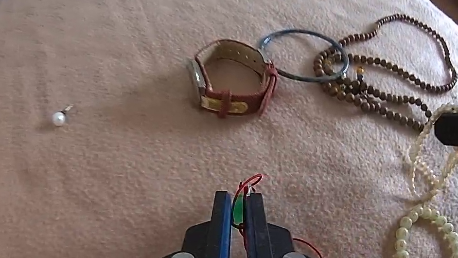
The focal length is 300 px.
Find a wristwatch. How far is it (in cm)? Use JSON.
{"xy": [222, 102], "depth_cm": 17.4}
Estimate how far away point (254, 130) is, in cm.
18.0
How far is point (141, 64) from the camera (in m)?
0.20
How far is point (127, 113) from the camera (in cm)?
17.7
